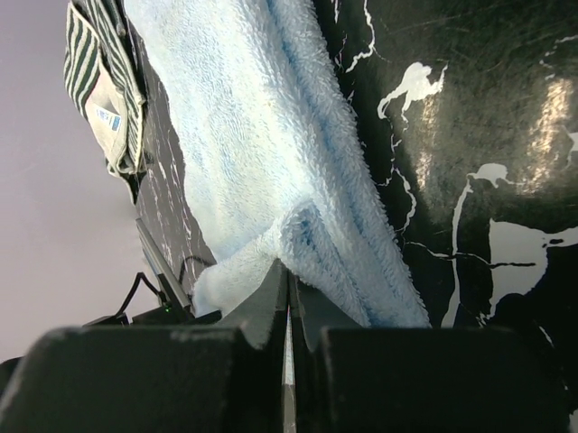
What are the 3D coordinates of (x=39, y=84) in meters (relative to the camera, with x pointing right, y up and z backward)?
(-0.425, 0.228, -0.586)

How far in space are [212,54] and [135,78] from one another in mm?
256

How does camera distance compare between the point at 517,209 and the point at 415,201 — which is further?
the point at 415,201

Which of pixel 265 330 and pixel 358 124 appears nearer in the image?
pixel 265 330

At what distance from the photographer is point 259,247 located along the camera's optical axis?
0.465ft

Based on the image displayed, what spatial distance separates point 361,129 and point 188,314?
456 mm

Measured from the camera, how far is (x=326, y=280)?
10.6cm

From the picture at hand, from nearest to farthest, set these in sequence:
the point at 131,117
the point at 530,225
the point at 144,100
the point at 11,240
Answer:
the point at 530,225, the point at 144,100, the point at 131,117, the point at 11,240

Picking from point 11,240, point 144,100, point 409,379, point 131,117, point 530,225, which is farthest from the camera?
point 11,240

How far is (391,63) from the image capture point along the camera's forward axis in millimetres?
94

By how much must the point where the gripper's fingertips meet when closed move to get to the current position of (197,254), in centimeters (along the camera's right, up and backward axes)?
(-9.3, -1.5, -20.3)

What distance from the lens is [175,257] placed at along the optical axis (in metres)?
0.461

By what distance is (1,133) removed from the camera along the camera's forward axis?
1.925ft

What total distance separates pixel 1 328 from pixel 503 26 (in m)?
0.924

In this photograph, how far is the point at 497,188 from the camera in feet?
0.260

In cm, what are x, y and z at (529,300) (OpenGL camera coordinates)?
(5.4, -1.8, -8.0)

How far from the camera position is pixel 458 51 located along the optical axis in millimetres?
78

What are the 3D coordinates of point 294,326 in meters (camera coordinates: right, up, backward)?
(0.000, -0.024, -0.079)

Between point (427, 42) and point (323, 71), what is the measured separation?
3.5cm

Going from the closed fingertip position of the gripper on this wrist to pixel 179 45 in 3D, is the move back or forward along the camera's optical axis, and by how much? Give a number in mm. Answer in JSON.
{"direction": "forward", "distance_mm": 40}

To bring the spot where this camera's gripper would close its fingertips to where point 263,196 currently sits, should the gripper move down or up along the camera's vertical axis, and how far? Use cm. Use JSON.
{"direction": "up", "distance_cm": 2.9}

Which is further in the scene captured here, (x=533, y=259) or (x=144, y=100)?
(x=144, y=100)

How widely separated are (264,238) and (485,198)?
78mm

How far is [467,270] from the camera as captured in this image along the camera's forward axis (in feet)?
0.300

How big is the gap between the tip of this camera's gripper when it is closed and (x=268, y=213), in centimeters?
2.4

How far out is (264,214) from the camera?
0.496ft

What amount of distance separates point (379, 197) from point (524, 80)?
5.1 centimetres
